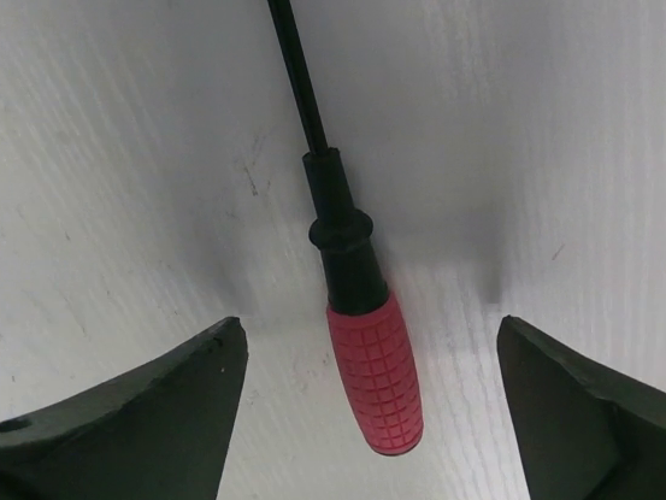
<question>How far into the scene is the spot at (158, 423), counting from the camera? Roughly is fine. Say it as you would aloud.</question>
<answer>ninety-two millimetres</answer>
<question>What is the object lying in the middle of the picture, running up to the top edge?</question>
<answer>A screwdriver</answer>
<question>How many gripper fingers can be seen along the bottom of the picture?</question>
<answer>Two gripper fingers can be seen.</answer>
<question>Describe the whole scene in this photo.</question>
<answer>A screwdriver with a red and black handle lies on a pale, scuffed surface, its dark shaft running out of the top of the picture. Dark gripper fingers reach in from the lower left and lower right corners, on either side of the handle.</answer>
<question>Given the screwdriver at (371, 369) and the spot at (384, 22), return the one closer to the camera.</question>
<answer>the spot at (384, 22)</answer>
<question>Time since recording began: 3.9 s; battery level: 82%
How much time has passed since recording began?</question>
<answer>3.9 s</answer>
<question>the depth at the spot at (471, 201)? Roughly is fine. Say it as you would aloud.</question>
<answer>one hundred thirty-four millimetres</answer>
